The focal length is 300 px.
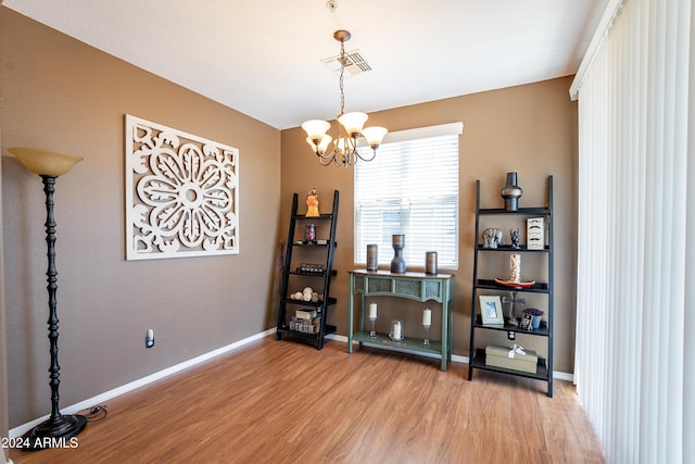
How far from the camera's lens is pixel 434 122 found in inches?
127

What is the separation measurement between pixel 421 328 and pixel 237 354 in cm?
204

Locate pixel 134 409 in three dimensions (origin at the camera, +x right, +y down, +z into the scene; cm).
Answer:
(-159, 132, 223)

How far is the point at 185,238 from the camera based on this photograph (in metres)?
2.93

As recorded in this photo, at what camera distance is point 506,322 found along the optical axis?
2715mm

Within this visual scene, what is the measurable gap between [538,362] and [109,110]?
4.20m

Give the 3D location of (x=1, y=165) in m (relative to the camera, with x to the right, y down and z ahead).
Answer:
(-2.16, -0.41, 1.87)

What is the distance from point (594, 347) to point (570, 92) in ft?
6.74

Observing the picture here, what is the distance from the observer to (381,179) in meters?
3.54

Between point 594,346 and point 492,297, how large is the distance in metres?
0.86

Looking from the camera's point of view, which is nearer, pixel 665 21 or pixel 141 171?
pixel 665 21

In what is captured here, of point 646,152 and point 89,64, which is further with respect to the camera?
point 89,64

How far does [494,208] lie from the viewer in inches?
116

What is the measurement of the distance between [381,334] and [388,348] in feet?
0.64

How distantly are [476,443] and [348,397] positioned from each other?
969mm

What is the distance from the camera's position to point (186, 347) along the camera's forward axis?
296 cm

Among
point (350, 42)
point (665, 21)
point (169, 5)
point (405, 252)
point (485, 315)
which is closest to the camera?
point (665, 21)

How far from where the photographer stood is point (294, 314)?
4035mm

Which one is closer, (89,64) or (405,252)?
(89,64)

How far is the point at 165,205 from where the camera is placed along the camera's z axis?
276 centimetres

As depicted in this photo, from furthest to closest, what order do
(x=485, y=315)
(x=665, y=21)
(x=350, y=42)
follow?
(x=485, y=315) → (x=350, y=42) → (x=665, y=21)

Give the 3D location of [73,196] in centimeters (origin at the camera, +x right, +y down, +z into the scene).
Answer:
(-201, -26, 219)

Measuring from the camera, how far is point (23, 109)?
197 centimetres
